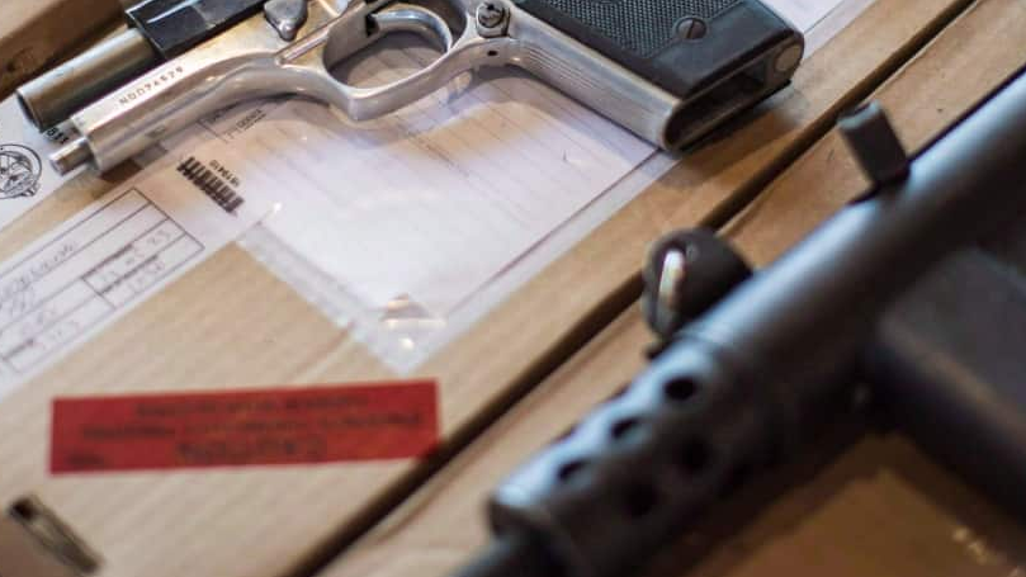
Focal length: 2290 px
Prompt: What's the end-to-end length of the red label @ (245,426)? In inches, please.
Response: 3.7

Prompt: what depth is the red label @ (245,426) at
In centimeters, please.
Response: 55.7

